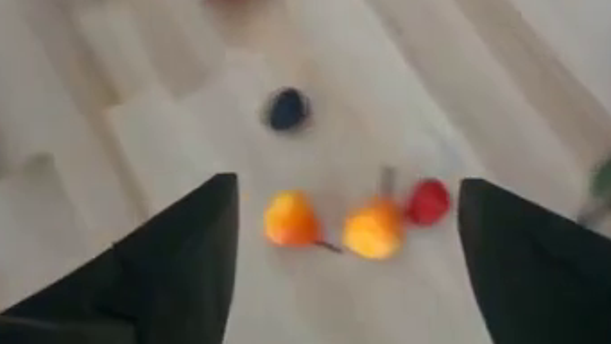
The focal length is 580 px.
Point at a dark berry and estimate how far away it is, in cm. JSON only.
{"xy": [287, 108], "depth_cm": 33.3}
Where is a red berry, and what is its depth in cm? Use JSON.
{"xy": [430, 201], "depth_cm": 30.8}
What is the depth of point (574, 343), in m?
0.070
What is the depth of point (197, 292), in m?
0.078
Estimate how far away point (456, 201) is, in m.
0.323
